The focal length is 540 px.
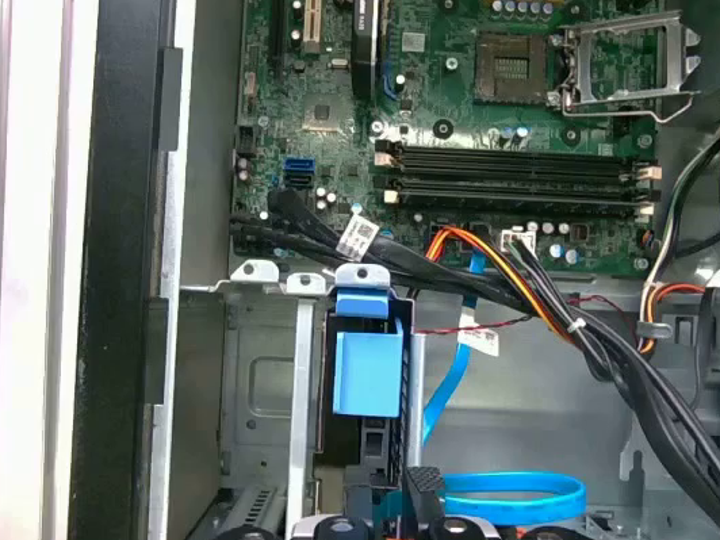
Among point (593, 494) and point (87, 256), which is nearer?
point (87, 256)

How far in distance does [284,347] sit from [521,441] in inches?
6.11

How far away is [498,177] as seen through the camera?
308mm

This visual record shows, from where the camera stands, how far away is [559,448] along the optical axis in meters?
0.324

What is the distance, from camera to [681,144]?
1.064 feet

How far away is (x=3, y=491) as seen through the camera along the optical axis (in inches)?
12.74

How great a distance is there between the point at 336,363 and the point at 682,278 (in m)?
0.251

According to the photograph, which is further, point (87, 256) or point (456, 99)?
point (456, 99)

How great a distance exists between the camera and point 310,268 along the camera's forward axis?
0.319 m

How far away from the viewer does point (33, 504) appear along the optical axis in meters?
0.323

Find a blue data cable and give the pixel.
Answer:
[509,494]

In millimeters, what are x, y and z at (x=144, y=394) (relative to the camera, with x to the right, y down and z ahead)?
(-64, 37, 156)

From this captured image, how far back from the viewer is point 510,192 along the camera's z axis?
0.994ft

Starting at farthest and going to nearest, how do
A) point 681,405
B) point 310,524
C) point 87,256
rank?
point 681,405 > point 87,256 > point 310,524

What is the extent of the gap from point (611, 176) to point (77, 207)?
1.052ft

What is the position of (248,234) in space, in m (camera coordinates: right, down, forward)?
(-0.056, -0.018, 0.270)

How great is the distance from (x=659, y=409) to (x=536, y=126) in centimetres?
17.3

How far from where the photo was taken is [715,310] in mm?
251
